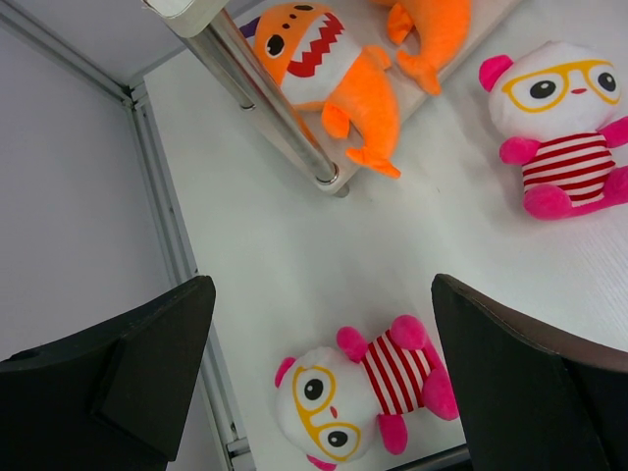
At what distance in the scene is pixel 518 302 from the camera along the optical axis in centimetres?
42.5

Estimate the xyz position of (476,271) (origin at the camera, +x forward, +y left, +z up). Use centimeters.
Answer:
(44.5, -18.3, -4.1)

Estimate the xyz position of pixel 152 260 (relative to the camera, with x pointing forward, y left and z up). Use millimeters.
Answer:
(591, 258, -38)

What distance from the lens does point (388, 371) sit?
0.390 metres

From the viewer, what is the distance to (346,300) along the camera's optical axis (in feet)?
1.589

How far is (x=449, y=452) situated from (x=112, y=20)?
2.513 ft

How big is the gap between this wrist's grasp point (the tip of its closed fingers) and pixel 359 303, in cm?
33.9

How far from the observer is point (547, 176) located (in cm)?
39.3

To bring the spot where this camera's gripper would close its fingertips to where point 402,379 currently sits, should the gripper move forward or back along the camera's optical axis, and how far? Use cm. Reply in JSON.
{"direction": "forward", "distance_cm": 23.8}

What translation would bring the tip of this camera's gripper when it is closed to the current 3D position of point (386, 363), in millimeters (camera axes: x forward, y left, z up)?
(244, -68, -112)

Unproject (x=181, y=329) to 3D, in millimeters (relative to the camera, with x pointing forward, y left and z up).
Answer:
(117, 42, -28)

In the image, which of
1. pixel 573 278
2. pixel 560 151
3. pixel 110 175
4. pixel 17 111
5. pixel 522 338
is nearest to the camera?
pixel 522 338

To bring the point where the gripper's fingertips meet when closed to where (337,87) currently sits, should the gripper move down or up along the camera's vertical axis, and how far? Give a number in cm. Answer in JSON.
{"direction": "up", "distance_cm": 17.5}

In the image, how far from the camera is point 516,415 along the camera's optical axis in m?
0.084

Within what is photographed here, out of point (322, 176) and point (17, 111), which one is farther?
point (17, 111)

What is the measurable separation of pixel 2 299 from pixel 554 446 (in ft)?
1.502

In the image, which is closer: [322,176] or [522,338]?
[522,338]

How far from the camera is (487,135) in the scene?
1.554 ft

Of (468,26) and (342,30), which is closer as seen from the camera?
(342,30)

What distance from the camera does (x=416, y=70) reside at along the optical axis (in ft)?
1.408

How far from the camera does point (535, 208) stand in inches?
15.17

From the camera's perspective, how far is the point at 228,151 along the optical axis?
58.7 cm

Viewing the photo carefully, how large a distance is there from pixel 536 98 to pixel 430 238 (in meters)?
0.186

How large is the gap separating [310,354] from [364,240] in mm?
159

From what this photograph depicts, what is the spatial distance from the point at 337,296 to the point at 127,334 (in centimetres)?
41.0

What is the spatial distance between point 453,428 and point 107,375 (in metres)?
0.431

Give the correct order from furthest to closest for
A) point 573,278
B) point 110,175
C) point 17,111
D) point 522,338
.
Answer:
point 110,175 → point 17,111 → point 573,278 → point 522,338
